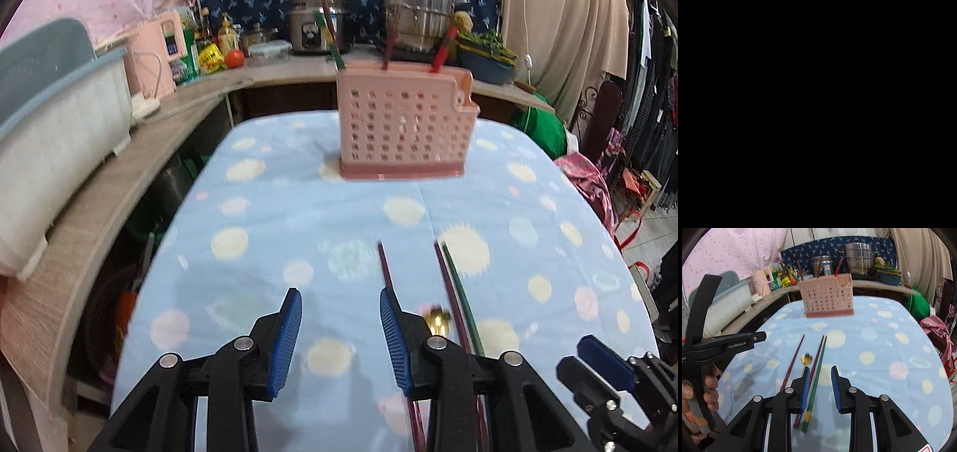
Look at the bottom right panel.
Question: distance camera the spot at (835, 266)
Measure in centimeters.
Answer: 86.5 centimeters

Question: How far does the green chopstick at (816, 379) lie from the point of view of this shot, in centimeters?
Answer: 20.3 centimeters

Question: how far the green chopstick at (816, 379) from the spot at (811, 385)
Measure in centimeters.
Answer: 1.6 centimeters

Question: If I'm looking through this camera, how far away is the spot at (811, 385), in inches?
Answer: 7.6 inches

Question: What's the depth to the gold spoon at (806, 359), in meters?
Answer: 0.239 meters

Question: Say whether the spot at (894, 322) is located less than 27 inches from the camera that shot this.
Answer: yep

